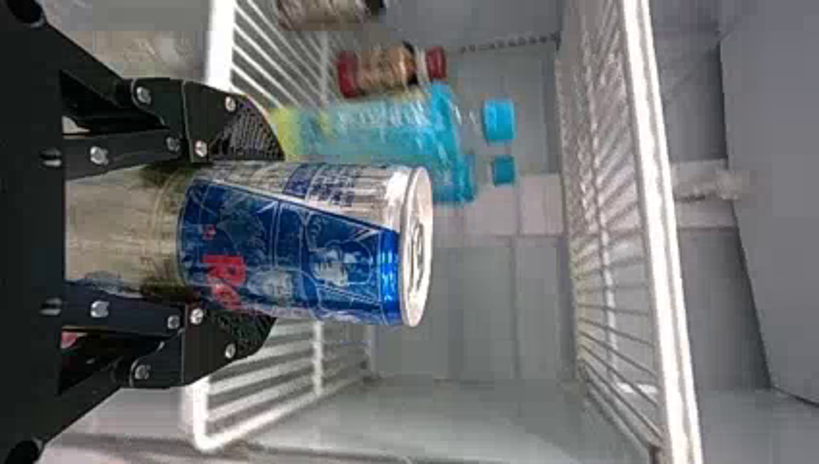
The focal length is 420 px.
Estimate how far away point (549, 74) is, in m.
0.59
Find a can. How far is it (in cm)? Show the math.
Pixel: (290, 240)
Edge pixels: (247, 310), (252, 163)
Size in the image = sqrt((252 - 247)^2 + (310 - 163)^2) = 147 px
Real size ≈ 4.8 cm
Depth = focal length * real size / size in the image = 420 * 4.8 / 147 = 13.7 cm
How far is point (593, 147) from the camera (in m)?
0.39
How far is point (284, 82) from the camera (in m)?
0.40
